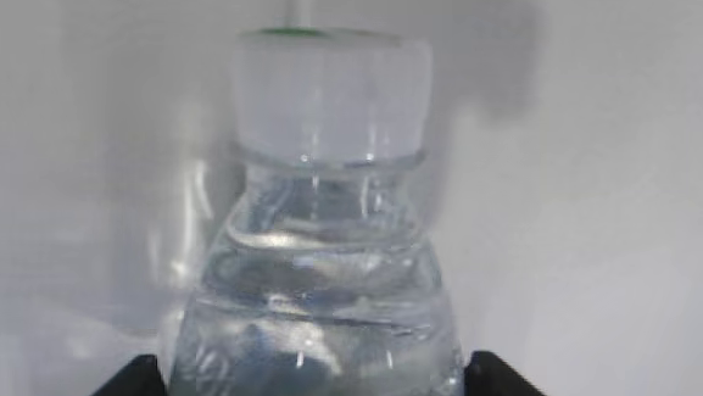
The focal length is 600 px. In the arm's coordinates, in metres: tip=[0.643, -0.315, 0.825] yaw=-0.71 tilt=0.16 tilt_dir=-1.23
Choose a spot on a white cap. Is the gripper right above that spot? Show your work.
White cap: at (335, 96)
Going straight down, the gripper lands at: (294, 301)
Gap right in the picture: about 0.009 m
Gap up in the picture: about 0.048 m
Picture right, in the arm's axes = (cos(yaw), sin(yaw)) = (cos(-0.71), sin(-0.71)) = (0.758, -0.652)
Picture up, in the arm's axes = (-sin(yaw), cos(yaw)) = (0.652, 0.758)
Move = gap right * picture right + gap up * picture up = 0.009 * (0.758, -0.652) + 0.048 * (0.652, 0.758) = (0.038, 0.031) m
New position = tip + move = (0.643, -0.315) + (0.038, 0.031) = (0.681, -0.284) m
Length of the move = sqrt(0.038^2 + 0.031^2) = 0.049 m
Lined up (within 0.02 m)? 0.049 >= 0.02, so no
